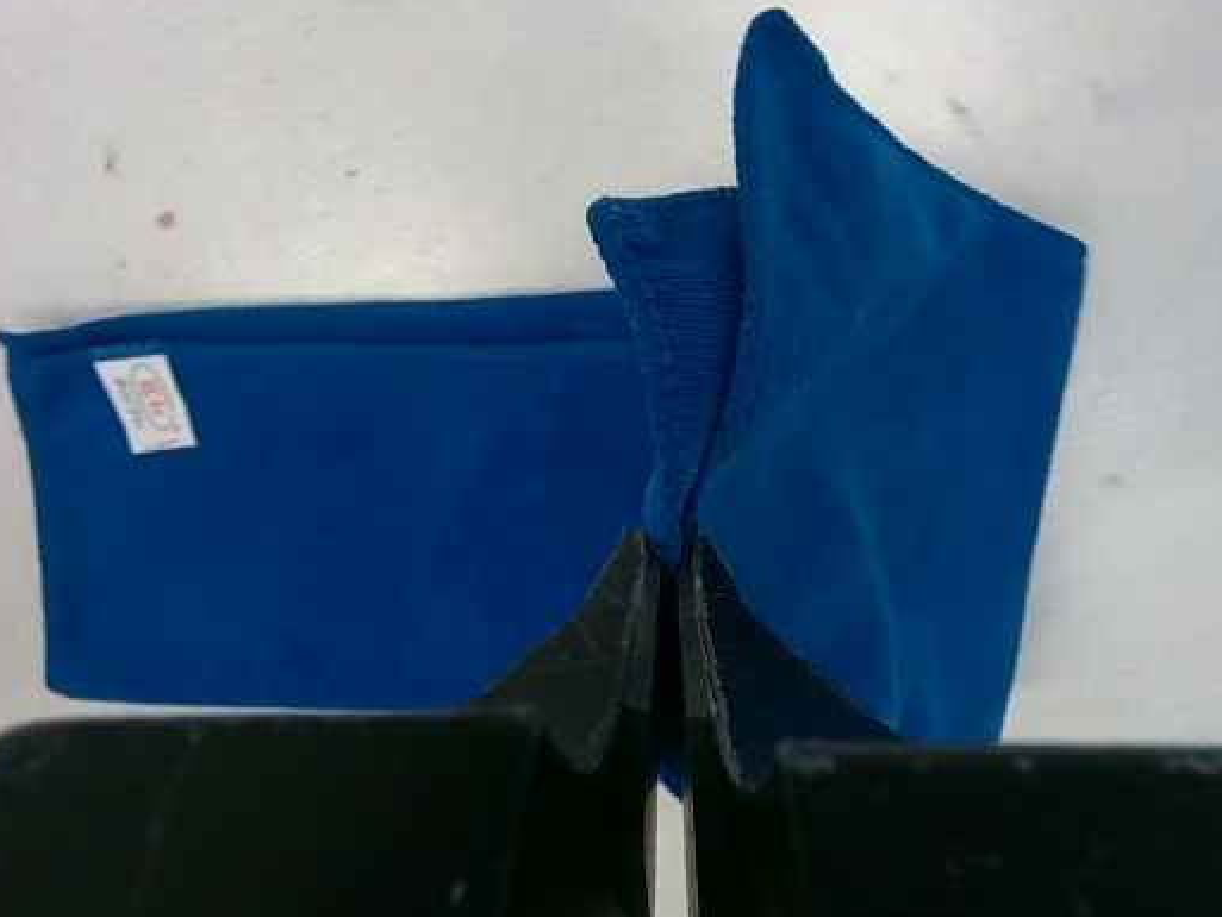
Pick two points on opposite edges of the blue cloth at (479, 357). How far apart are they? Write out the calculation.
Real size ~ 36.0 cm
Edges: (34, 335), (1060, 386)
Size in pixels = sqrt((1060 - 34)**2 + (386 - 335)**2) = 1027 px
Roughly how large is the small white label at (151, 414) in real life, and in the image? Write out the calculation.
Real size ~ 3.4 cm
Edges: (129, 359), (164, 447)
Size in pixels = sqrt((164 - 129)**2 + (447 - 359)**2) = 95 px
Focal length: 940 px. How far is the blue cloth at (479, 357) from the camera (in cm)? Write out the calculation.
Depth = focal length * real size / size in pixels = 940 * 36.0 / 1027 = 33.0 cm
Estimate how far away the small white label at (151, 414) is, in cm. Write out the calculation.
Depth = focal length * real size / size in pixels = 940 * 3.4 / 95 = 33.6 cm
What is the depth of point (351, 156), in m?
0.315
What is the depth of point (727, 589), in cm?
11.8
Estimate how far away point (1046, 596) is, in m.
0.334
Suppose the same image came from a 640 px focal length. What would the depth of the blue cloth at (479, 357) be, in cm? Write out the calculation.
Depth = focal length * real size / size in pixels = 640 * 36.0 / 1027 = 22.4 cm
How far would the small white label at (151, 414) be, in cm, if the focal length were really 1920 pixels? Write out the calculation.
Depth = focal length * real size / size in pixels = 1920 * 3.4 / 95 = 68.7 cm
